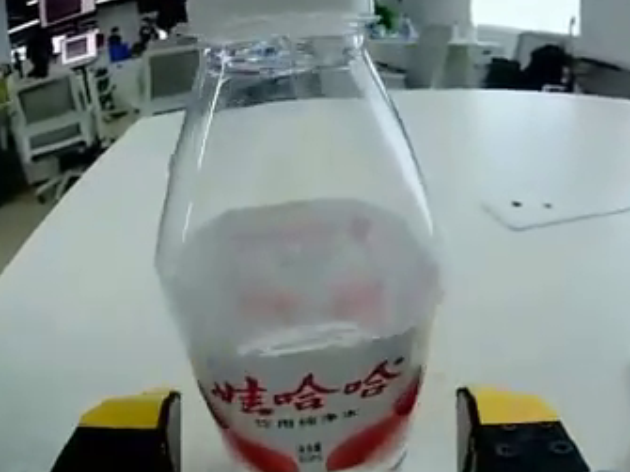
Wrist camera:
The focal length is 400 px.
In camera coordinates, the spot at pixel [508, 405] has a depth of 0.085 metres.
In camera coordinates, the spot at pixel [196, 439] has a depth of 0.161 metres.
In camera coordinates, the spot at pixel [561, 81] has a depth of 2.057 metres.
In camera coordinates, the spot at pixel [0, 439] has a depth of 0.143 metres.
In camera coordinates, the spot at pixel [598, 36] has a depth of 2.107 metres.
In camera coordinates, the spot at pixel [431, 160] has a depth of 0.444 metres.
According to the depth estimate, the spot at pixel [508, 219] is 0.318 metres from the camera.
